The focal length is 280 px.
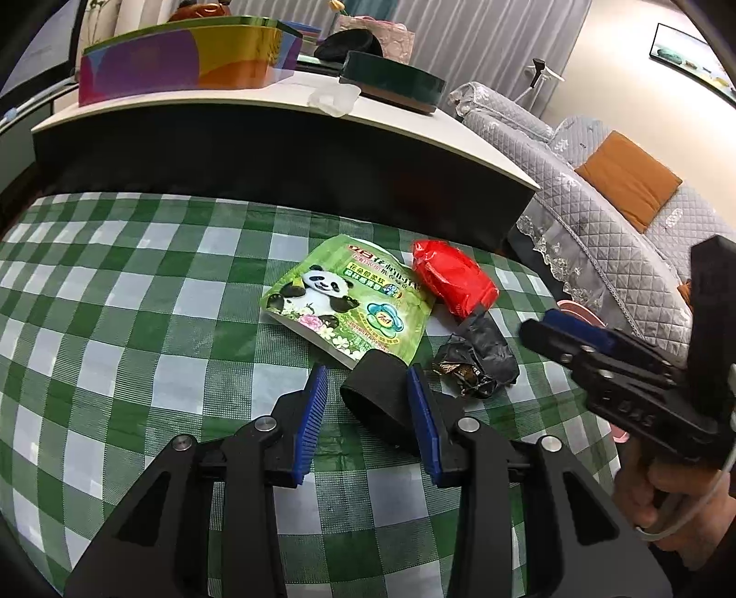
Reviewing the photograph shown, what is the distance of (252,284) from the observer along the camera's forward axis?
0.601 ft

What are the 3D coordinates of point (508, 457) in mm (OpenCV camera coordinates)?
(40, 45, 65)

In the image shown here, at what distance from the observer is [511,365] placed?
0.577ft

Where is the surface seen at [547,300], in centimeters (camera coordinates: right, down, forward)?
(21.5, 0.0, 29.0)

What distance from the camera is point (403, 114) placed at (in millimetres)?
263

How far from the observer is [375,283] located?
0.201 metres

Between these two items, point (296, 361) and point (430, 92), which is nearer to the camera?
point (296, 361)

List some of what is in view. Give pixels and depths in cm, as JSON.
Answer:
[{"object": "grey sofa", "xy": [598, 221], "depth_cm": 58.1}, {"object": "crumpled black wrapper", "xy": [483, 360], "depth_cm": 17.5}, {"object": "crumpled red wrapper", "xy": [453, 280], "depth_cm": 20.1}, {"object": "low white table", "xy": [276, 110], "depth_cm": 17.2}, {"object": "dark green tin", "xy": [390, 87], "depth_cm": 27.0}, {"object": "green panda packet", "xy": [350, 303], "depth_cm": 17.4}]

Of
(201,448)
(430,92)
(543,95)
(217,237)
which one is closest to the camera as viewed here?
(201,448)

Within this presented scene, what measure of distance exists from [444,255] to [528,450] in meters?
0.169

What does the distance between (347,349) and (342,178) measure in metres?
0.152

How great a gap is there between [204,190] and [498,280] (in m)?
0.308

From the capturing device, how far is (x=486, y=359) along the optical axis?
6.91 inches

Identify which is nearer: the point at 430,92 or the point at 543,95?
the point at 430,92

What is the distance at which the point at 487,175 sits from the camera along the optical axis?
231mm

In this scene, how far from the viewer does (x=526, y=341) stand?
0.154m

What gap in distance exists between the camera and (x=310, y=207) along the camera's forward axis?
24.5 cm

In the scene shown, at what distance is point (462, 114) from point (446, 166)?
1.473m
